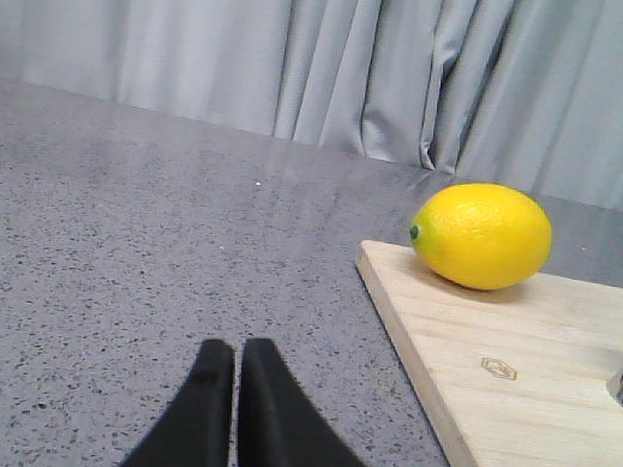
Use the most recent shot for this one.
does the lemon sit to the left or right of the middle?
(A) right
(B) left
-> A
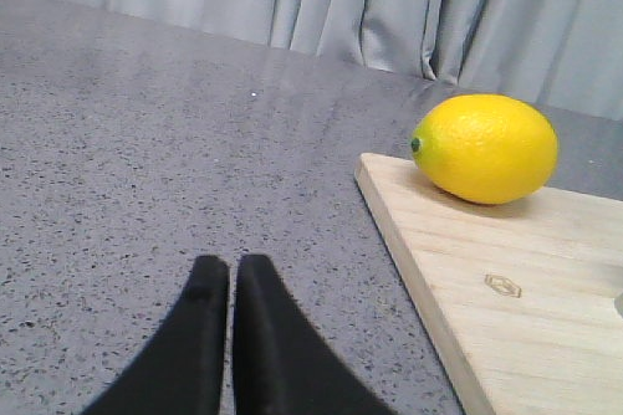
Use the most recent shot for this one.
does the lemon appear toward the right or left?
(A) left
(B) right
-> B
